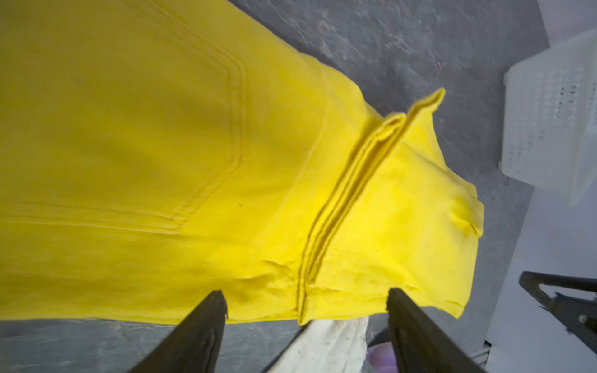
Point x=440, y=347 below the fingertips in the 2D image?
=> yes
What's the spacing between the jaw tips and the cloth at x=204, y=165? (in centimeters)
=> ~9.6 centimeters
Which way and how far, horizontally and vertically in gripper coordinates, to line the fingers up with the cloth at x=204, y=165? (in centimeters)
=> left 6.2 centimeters / up 3.7 centimeters
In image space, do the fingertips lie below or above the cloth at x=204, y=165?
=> below
